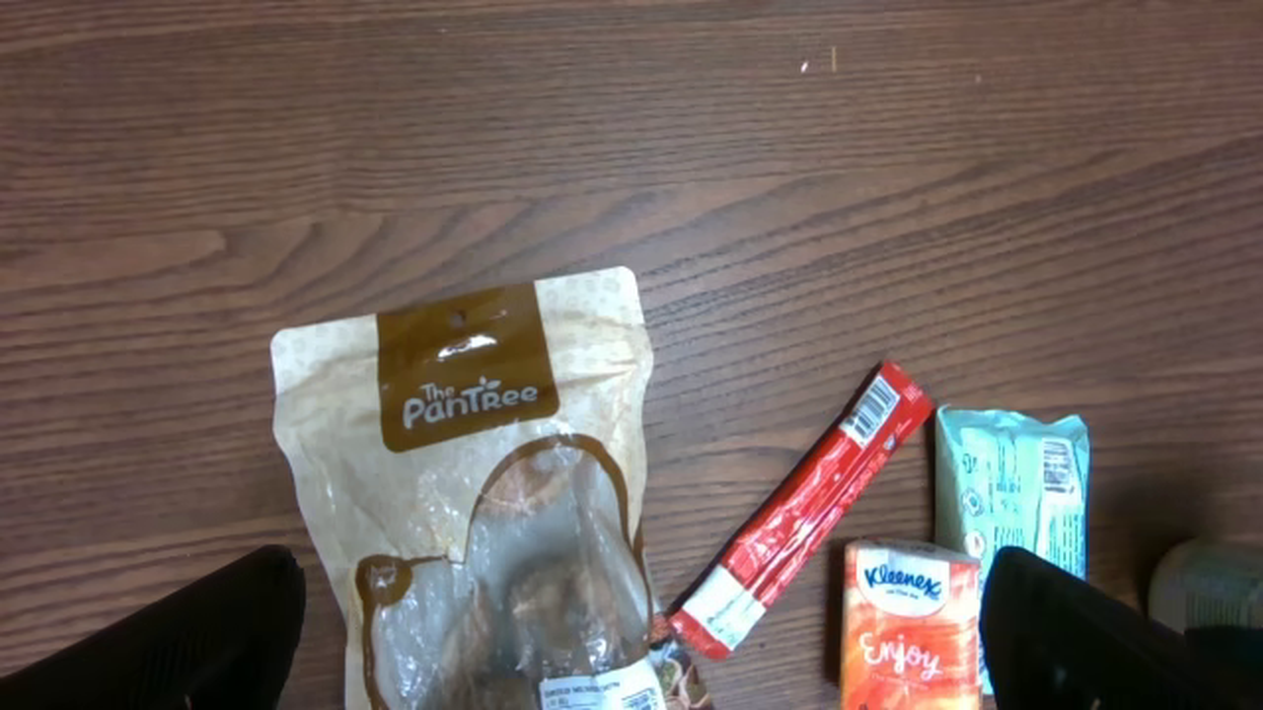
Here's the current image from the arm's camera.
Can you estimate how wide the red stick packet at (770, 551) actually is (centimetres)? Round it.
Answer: 3cm.
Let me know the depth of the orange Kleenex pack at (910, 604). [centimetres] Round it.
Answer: 27cm.
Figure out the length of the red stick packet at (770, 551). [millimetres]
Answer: 157mm.
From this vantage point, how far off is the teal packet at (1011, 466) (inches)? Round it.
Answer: 12in.
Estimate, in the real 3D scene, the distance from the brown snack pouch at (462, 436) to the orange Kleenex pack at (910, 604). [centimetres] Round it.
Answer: 20cm.
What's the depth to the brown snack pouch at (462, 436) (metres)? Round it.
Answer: 0.25m.
